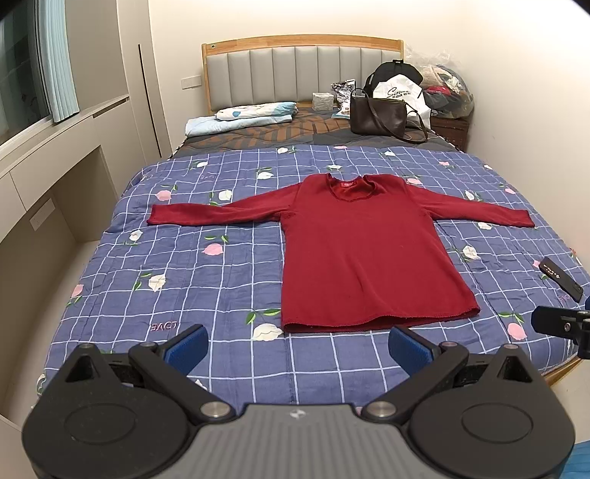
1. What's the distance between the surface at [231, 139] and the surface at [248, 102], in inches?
Around 26.8 in.
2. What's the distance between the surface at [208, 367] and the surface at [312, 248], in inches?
Around 13.1 in.
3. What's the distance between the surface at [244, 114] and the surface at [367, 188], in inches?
Around 40.5 in.
